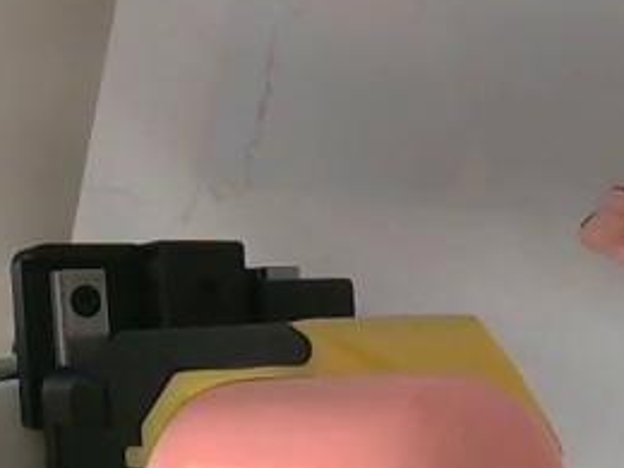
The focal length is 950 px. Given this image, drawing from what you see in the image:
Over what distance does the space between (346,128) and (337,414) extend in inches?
13.35

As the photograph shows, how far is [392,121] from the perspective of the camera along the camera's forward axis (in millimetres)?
402

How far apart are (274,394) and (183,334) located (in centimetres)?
4.4

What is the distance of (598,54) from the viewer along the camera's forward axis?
317 mm

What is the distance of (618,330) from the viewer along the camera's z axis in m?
0.302

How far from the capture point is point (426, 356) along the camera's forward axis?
5.27 inches

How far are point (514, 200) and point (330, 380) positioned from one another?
255mm

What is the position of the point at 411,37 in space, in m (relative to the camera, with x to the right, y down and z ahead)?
(0.041, -0.079, 0.395)

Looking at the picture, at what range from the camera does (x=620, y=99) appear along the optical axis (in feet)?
1.014

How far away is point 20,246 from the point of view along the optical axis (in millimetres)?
730

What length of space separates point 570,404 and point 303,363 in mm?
207

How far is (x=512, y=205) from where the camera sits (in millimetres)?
344

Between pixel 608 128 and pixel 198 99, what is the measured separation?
0.921 feet

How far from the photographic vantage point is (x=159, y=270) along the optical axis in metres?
0.178

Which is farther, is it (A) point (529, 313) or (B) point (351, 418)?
(A) point (529, 313)

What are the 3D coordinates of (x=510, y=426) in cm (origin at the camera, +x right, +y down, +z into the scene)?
(1.9, 1.8, 8.8)

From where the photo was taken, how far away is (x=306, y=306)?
187mm

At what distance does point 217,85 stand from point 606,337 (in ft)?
0.936

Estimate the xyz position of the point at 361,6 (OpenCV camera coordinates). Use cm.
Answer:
(2.2, -9.8, 42.4)

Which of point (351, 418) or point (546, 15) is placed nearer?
point (351, 418)
